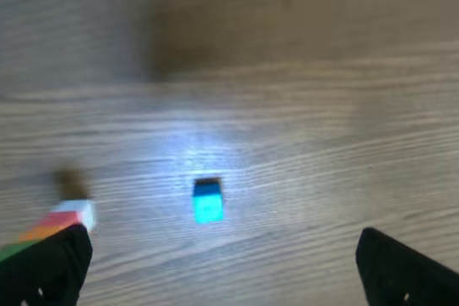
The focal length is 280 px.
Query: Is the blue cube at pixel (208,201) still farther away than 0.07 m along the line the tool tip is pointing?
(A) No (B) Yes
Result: (B)
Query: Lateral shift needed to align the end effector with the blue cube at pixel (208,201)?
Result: Left: 14 mm
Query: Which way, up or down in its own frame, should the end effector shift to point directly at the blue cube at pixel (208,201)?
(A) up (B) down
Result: (B)
